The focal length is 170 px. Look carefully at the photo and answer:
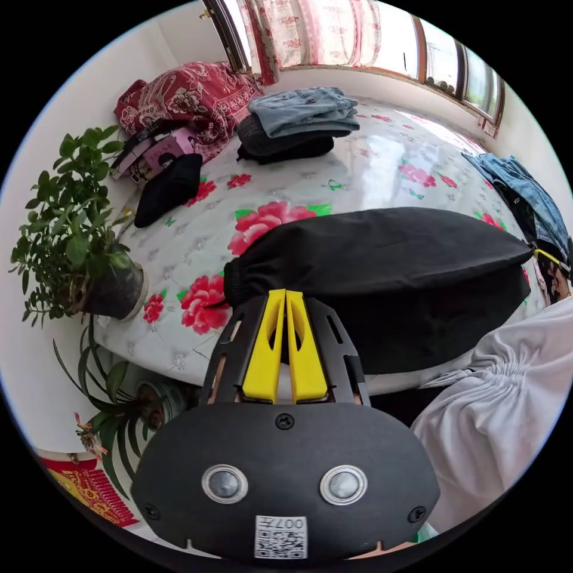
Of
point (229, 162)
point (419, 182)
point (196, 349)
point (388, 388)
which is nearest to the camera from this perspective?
point (388, 388)

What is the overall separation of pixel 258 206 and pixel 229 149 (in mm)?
534

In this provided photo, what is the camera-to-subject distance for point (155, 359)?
296mm

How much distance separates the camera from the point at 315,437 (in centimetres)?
4.1

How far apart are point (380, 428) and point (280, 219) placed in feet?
1.314

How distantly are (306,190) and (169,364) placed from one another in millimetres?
540

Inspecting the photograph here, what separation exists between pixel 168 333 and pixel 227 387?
35.1 centimetres

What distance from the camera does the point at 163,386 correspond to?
0.603 metres

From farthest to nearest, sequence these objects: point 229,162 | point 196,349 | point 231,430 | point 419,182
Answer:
point 229,162 → point 419,182 → point 196,349 → point 231,430

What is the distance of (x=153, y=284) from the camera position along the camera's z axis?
37.8 cm

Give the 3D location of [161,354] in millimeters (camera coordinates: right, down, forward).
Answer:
(-284, 143, 296)

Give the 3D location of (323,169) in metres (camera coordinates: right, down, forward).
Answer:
(0.109, -0.374, 0.436)

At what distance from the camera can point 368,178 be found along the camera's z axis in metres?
0.400

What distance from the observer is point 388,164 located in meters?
0.424

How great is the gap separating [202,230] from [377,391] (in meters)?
0.550

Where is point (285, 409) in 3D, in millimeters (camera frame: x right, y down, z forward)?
(-1, 41, 50)

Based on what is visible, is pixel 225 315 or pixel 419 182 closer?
pixel 225 315

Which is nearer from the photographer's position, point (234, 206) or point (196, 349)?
point (196, 349)

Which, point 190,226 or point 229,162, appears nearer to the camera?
point 190,226

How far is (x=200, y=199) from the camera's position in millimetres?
469

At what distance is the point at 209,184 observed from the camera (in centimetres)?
49.5

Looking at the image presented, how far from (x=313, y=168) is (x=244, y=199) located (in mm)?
240

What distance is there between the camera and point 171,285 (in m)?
0.363
